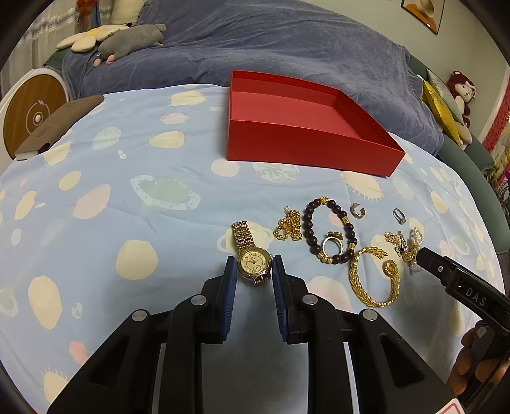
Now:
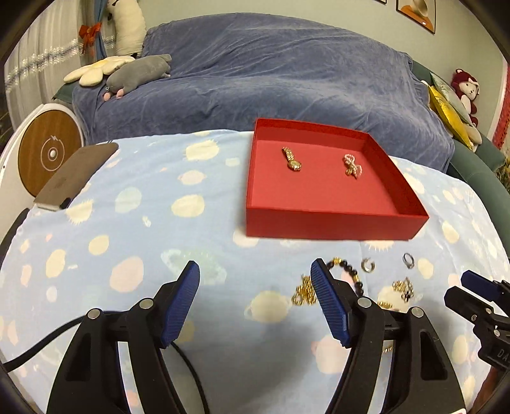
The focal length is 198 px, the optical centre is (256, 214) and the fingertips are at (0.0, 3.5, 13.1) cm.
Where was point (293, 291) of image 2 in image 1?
[274, 224]
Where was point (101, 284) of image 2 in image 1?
[64, 217]
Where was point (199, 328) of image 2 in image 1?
[163, 259]
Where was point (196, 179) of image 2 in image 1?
[178, 119]
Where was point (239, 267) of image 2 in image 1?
[215, 194]
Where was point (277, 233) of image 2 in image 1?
[259, 156]
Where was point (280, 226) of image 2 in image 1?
[263, 147]
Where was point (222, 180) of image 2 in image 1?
[205, 121]
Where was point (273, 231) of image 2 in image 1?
[255, 153]
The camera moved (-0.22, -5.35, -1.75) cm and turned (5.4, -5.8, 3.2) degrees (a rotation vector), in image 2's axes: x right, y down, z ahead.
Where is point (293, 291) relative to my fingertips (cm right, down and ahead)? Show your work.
In image 1: (274, 224)
Lens distortion: too large to triangulate
Depth ≈ 18.2 cm
Right of the camera ≈ 3.6 cm
Down from the camera ≈ 7.6 cm
From the fingertips = (right, down, depth) - fingertips = (3.6, 7.6, 18.2) - (0.0, 3.5, 13.1) = (3.6, 4.1, 5.1) cm
Between the fingers? no
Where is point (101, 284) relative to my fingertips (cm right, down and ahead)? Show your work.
In image 1: (64, 217)
Lens distortion: too large to triangulate
Depth ≈ 16.1 cm
Right of the camera ≈ -17.4 cm
Down from the camera ≈ 7.9 cm
From the fingertips = (right, down, depth) - fingertips = (-17.4, 7.9, 16.1) - (0.0, 3.5, 13.1) = (-17.4, 4.4, 3.0) cm
Between the fingers? no
